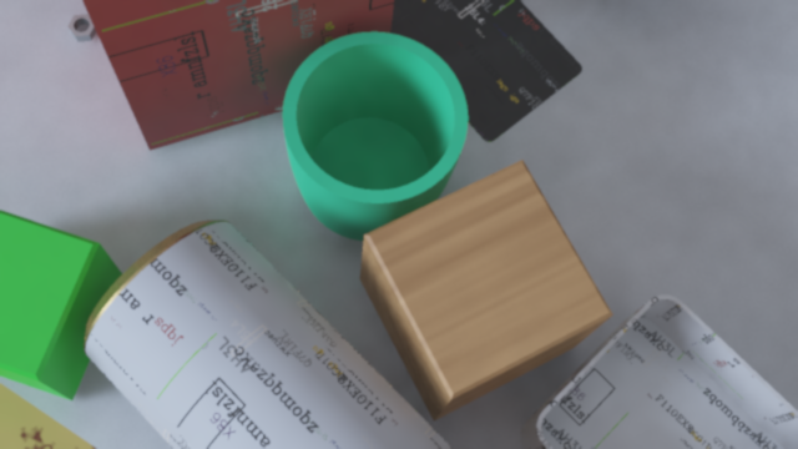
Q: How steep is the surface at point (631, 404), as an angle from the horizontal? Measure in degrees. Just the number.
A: 0
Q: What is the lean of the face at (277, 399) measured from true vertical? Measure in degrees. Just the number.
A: 89
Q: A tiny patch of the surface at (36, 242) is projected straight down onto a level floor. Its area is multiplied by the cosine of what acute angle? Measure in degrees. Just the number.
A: 0
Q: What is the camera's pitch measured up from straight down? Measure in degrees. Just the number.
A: 18
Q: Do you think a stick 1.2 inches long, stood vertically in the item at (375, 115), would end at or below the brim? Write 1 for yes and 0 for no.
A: 1
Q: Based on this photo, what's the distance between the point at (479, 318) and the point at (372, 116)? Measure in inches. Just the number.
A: 4.5
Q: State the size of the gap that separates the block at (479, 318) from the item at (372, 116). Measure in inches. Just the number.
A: 0.2
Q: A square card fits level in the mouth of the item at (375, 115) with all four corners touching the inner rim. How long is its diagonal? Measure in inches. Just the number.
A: 2.1
